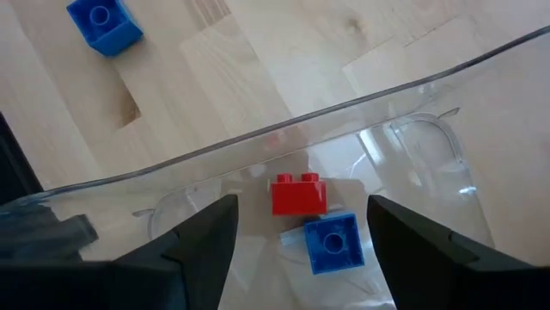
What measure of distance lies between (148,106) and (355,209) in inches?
6.58

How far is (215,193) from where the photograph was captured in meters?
0.200

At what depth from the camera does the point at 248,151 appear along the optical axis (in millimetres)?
200

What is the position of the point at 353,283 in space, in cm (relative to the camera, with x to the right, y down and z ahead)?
(5.4, 8.9, 19.5)

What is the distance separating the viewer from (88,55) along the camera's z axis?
206 mm

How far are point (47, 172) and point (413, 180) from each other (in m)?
0.267

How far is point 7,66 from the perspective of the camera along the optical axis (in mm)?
208

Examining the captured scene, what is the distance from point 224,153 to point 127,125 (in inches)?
2.96

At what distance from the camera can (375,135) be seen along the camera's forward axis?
7.79 inches

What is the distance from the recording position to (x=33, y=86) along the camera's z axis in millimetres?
207

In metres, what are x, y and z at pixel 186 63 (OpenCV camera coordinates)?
(-0.066, -0.068, 0.204)

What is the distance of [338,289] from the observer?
195 mm

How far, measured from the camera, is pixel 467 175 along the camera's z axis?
195 millimetres

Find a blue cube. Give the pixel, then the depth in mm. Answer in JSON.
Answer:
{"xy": [333, 243], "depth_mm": 173}

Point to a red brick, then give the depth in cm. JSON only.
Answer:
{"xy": [299, 194], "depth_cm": 16.7}

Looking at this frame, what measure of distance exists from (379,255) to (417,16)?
18.4cm
